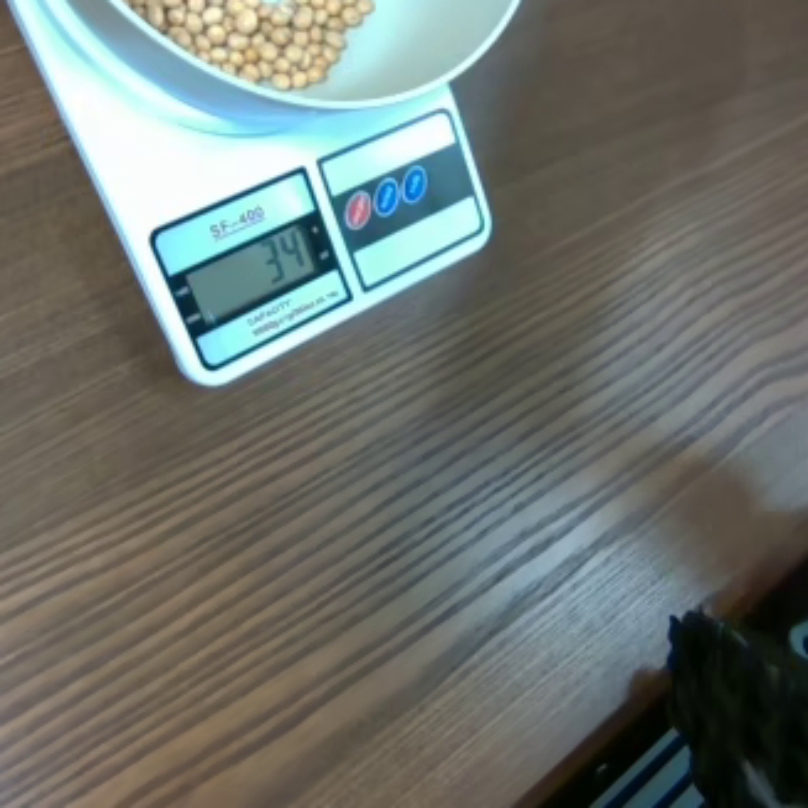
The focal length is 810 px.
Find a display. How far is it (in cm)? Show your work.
Location: (258, 273)
Edges: (195, 300), (310, 248)
Apparent span = √((310 − 195)² + (300 − 248)²) = 126 px
Real span ≈ 4.9 cm
Depth = focal length × real span / apparent span = 810 × 4.9 / 126 = 31.5 cm
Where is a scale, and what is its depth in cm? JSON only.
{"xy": [285, 218], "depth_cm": 30.1}
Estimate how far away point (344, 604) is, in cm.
33.2
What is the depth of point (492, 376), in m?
0.36
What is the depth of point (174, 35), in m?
0.25
